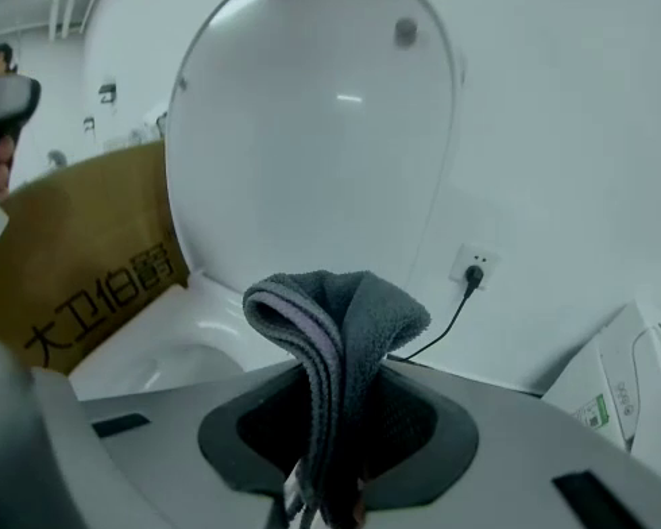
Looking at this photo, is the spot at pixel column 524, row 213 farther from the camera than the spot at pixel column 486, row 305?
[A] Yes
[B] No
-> B
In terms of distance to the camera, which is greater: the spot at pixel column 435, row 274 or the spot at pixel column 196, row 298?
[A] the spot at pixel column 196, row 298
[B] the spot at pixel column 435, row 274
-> B
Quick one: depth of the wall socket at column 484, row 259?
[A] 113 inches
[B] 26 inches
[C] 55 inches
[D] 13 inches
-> D
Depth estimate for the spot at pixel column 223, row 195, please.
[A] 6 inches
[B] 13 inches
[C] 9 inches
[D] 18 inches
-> C
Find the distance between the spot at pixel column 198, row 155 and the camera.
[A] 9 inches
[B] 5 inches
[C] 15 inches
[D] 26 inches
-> A
